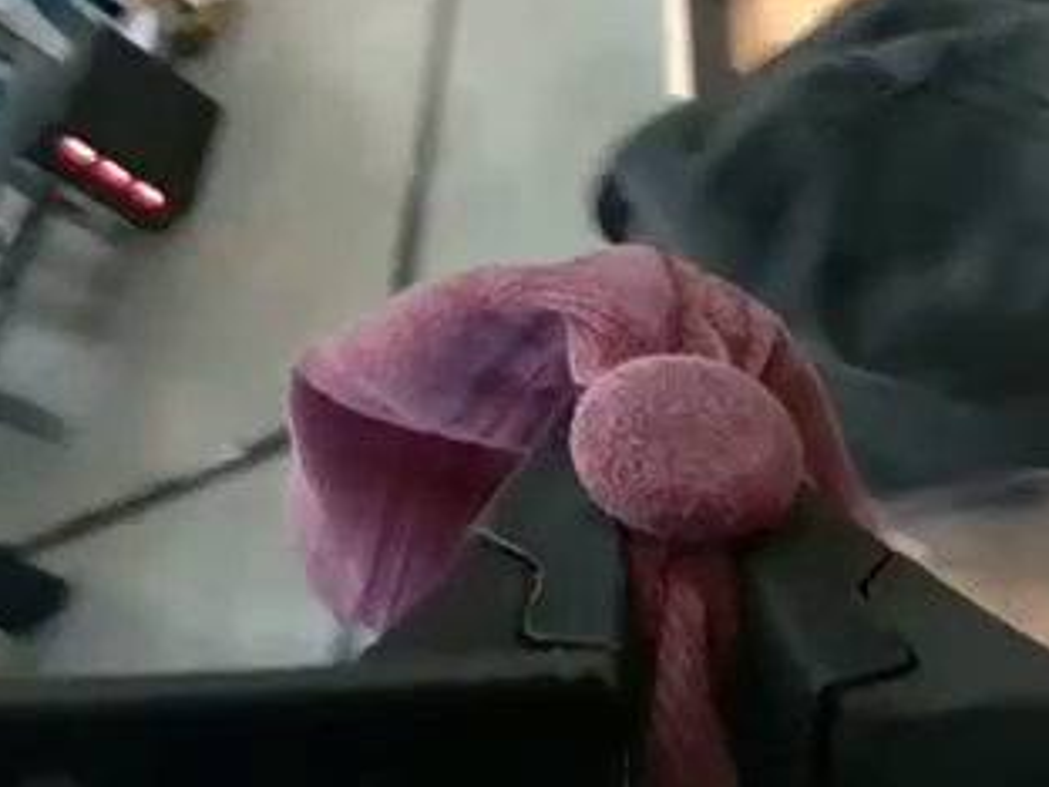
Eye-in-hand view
**Is the dark grey hat closer to the right or left edge of the photo?**
right

**Would a camera move just long enough to touch the top button at pixel [684, 445] be too short to touch the dark grey hat?**
yes

**Always grabbing the rightmost remaining item in view, which of the dark grey hat or the top button at pixel [684, 445] gets picked second?**
the top button

**Advising a photographer using on-camera flash on two matching objects: which risks being overexposed, the top button at pixel [684, 445] or the dark grey hat?**
the top button

**If the gripper ignored the item closer to the image's bottom edge, which of the top button at pixel [684, 445] or the dark grey hat would it pick?**
the dark grey hat

